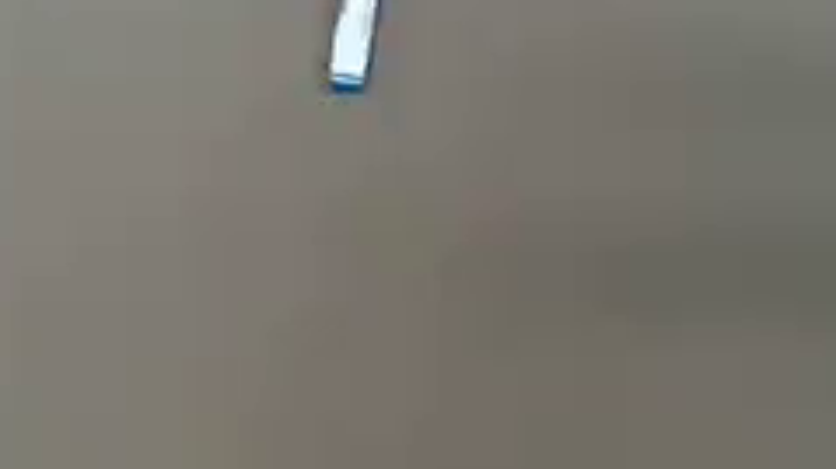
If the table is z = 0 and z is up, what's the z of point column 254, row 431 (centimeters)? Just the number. 0.0
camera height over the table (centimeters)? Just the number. 60.7
